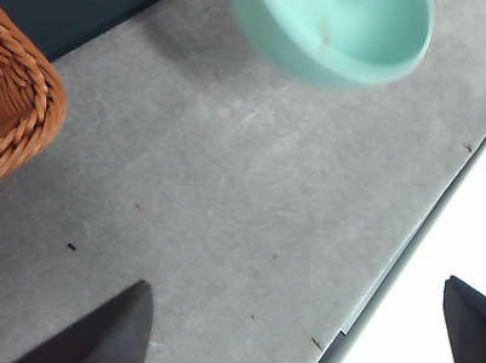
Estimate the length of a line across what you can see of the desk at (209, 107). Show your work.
Real size ≈ 25.1 cm
Edge pixels: (107, 31), (397, 247)
Size in pixels = √((397 - 107)² + (247 - 31)²) = 362 px
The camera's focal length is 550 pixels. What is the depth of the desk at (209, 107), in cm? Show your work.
Distance = focal length × real size / size in pixels = 550 × 25.1 / 362 = 38.1 cm
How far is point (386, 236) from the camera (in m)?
0.40
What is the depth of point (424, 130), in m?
0.46
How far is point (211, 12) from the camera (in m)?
0.41
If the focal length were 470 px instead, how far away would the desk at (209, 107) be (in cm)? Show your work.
Distance = focal length × real size / size in pixels = 470 × 25.1 / 362 = 32.6 cm
